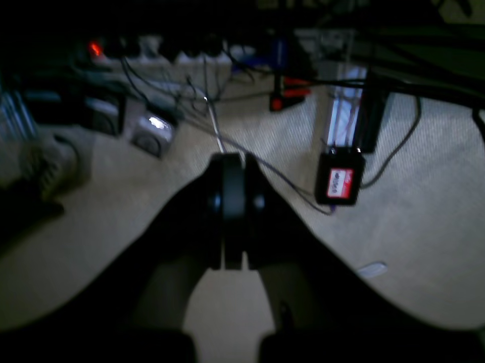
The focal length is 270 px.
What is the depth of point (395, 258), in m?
0.837
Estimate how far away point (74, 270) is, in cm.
101.8
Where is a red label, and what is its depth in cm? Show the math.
Pixel: (340, 178)
Edges: (337, 198), (342, 168)
Size in pixels = sqrt((342 - 337)**2 + (198 - 168)**2) = 30 px
Real size ~ 6.9 cm
Distance from the camera = focal length * real size / size in pixels = 270 * 6.9 / 30 = 62.1 cm
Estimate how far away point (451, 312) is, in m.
0.905
